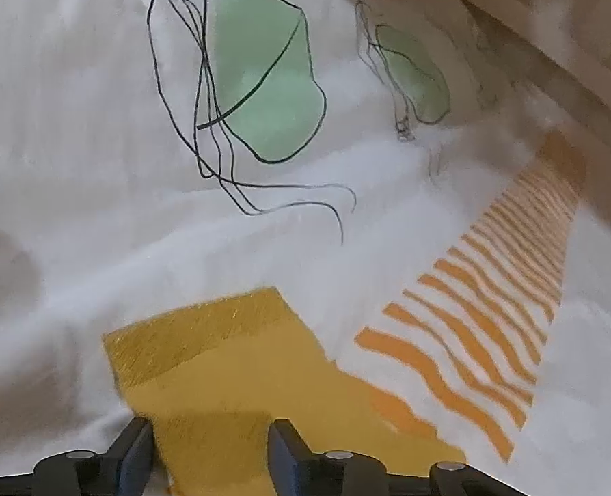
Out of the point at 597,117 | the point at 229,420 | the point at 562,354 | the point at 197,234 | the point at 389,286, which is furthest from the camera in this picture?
the point at 597,117

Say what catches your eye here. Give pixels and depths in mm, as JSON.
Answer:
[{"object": "yellow knit sweater", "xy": [218, 366], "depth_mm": 165}, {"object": "leaf-print duvet", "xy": [13, 168], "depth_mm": 141}]

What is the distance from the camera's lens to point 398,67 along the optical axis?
0.473 meters

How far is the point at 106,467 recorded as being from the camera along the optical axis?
91 millimetres

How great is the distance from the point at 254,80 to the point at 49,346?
19.2 centimetres

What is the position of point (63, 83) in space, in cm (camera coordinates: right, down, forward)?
(-8.3, -6.2, 16.1)

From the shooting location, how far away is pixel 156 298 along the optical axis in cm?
16.9

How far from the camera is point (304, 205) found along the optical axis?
27.1 cm

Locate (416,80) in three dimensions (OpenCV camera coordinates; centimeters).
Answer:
(11.8, -17.3, 49.8)

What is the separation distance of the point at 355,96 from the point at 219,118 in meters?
0.169

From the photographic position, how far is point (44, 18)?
15.6 centimetres

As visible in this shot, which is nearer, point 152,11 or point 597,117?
point 152,11

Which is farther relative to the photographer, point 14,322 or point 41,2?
point 41,2

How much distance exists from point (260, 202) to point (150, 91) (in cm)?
7.7

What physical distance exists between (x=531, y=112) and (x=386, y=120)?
572 millimetres

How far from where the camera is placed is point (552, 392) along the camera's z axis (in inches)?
11.14

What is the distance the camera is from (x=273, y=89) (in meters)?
0.287

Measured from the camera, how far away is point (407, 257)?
30.4cm
